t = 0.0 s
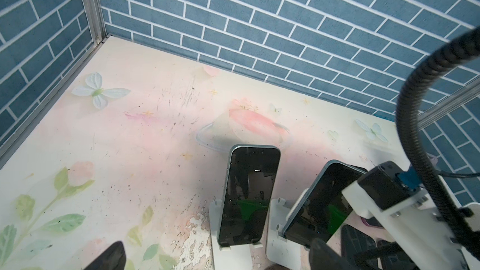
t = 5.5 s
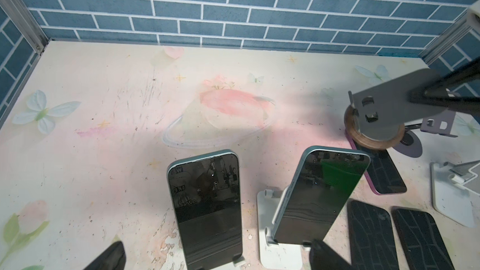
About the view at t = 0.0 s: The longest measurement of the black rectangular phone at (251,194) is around 15 cm.
